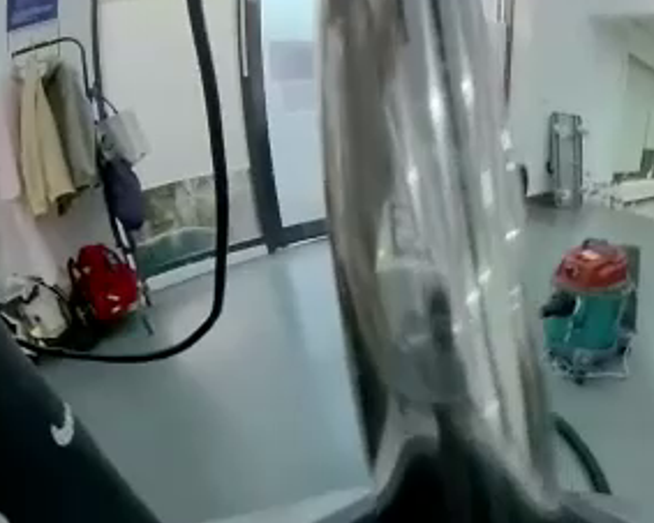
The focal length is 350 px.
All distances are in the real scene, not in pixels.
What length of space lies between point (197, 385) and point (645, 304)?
7.564ft

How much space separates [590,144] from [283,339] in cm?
473.5

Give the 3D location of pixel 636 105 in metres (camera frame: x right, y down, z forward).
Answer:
(4.748, -2.938, 4.146)

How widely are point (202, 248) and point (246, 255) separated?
1.105 feet

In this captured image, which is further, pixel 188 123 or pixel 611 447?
pixel 188 123

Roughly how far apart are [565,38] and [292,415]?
4608mm

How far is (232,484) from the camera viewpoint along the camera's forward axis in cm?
98.0

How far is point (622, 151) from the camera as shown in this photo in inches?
170.30

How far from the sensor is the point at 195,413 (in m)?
1.341

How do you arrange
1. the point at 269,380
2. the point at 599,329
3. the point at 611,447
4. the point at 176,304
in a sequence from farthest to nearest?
the point at 176,304, the point at 269,380, the point at 599,329, the point at 611,447

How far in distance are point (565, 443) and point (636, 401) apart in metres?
0.377

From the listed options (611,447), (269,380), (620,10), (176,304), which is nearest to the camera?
(611,447)

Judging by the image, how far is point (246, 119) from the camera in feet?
8.778

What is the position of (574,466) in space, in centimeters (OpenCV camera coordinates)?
(64.9, 57.5, 69.3)

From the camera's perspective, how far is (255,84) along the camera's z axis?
2.622 meters

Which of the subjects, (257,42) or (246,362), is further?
(257,42)

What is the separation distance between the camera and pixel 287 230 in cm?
303.6

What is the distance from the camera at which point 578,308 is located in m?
1.000

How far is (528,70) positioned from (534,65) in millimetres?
129

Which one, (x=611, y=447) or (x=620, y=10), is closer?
(x=611, y=447)

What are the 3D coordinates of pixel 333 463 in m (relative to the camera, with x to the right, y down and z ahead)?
(-0.015, 0.592, 0.968)

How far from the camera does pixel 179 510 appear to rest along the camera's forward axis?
3.045ft

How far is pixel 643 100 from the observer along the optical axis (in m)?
4.222
